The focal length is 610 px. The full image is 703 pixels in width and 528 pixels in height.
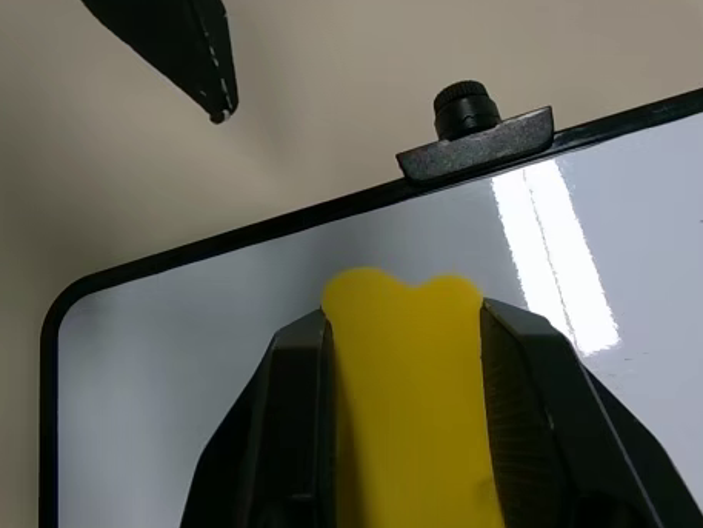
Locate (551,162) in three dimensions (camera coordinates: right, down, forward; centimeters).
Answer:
(3.8, -1.9, 11.7)

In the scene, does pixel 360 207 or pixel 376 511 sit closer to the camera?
pixel 376 511

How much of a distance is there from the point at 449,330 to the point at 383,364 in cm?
1.2

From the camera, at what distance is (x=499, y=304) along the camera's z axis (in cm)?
10.3

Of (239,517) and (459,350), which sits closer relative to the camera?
(239,517)

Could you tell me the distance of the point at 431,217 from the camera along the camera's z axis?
4.69 inches

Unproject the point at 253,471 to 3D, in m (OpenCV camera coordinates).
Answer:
(-0.011, 0.022, 0.065)

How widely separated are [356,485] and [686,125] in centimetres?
8.8

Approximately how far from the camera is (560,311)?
0.109 m

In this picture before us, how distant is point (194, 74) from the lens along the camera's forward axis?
103mm

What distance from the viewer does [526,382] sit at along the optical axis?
0.073 meters

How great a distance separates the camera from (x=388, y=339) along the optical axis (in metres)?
0.099

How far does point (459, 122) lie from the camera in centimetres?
10.9

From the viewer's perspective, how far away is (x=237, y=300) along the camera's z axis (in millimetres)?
121

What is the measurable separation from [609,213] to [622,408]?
0.049 m

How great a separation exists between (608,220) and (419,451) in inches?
2.17

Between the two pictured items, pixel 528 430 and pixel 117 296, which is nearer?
pixel 528 430

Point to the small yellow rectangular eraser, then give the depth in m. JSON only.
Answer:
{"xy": [399, 414], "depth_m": 0.095}
